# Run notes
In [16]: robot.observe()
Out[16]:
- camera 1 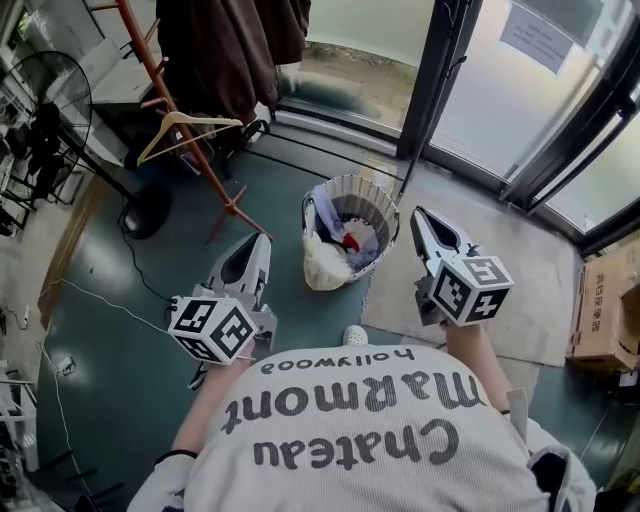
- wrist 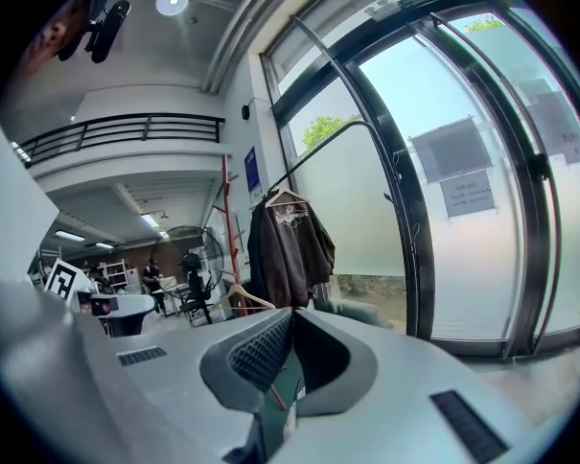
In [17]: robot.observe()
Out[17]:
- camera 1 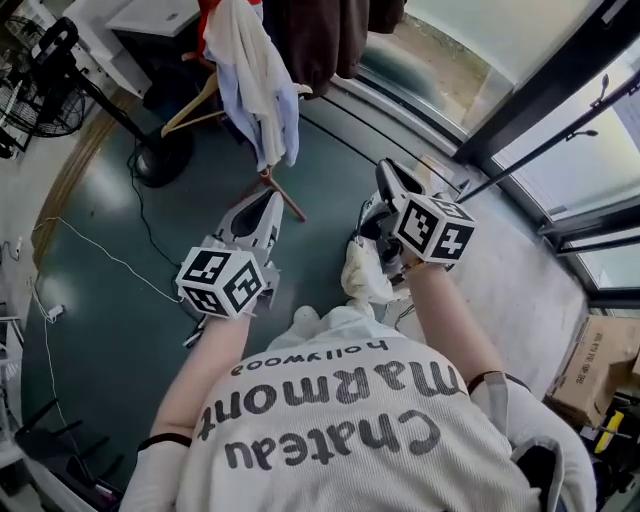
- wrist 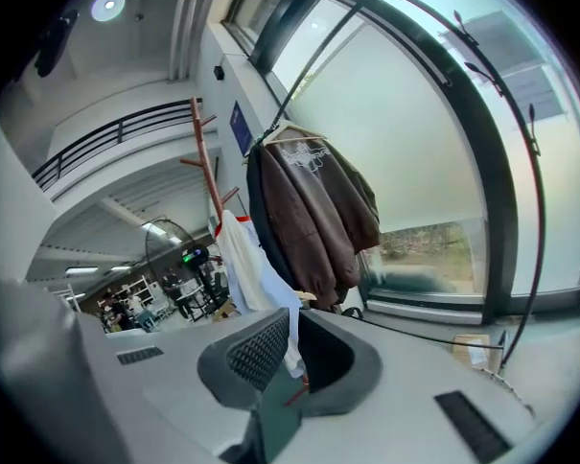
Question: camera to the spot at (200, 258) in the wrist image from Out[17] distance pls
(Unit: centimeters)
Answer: ~102.8 cm

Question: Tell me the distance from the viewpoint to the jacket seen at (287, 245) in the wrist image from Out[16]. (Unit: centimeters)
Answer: ~93.1 cm

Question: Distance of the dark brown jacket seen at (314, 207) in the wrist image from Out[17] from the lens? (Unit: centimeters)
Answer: ~52.6 cm

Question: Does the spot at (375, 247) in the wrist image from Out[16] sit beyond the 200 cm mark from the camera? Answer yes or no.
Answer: No

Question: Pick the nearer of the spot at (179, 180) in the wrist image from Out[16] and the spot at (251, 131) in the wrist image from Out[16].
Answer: The spot at (251, 131) in the wrist image from Out[16]

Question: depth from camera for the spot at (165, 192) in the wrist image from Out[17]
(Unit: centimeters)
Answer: ~239.5 cm

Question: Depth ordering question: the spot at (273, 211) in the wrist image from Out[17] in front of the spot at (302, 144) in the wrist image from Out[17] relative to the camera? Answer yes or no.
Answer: Yes

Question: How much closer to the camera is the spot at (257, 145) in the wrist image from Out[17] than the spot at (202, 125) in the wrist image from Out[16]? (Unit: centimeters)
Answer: 160.2 cm

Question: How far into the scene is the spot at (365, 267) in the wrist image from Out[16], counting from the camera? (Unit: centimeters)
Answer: ~106.6 cm

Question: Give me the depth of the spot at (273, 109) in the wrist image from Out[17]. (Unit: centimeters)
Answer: ~97.9 cm

